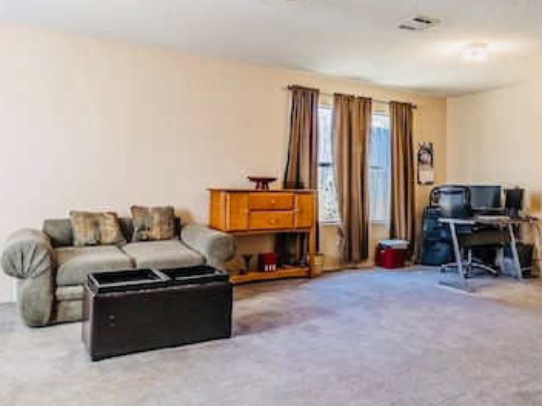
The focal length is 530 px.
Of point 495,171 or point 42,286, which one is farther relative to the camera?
point 495,171

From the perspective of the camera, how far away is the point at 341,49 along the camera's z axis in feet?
16.7

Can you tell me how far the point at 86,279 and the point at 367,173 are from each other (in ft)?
12.4

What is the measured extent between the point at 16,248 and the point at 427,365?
9.24ft

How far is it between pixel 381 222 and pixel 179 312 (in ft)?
13.2

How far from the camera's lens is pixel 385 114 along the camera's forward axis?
6.79 metres

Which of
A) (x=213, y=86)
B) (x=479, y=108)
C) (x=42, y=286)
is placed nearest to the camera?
(x=42, y=286)

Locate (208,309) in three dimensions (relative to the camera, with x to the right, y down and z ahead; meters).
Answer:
(-0.40, 0.70, 3.47)

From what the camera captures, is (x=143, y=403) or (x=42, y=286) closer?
(x=143, y=403)

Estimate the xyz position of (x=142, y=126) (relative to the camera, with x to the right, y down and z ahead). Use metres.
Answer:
(-1.23, -0.74, 5.29)

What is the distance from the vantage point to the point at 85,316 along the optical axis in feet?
11.2

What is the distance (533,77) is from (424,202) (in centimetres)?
216

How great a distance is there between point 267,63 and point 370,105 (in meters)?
1.53

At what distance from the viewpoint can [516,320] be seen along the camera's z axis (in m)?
3.87

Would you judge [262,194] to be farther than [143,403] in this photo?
Yes

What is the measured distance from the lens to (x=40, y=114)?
486 cm

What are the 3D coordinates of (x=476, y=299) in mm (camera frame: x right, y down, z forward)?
(1874, 876, 4611)

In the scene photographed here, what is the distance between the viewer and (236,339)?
3537mm

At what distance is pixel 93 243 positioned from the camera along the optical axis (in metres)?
4.67

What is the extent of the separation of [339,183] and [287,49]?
1.82m

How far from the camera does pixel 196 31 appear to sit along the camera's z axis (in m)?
4.74

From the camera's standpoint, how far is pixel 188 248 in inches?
184

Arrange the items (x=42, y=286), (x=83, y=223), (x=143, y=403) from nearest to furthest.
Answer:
(x=143, y=403) → (x=42, y=286) → (x=83, y=223)
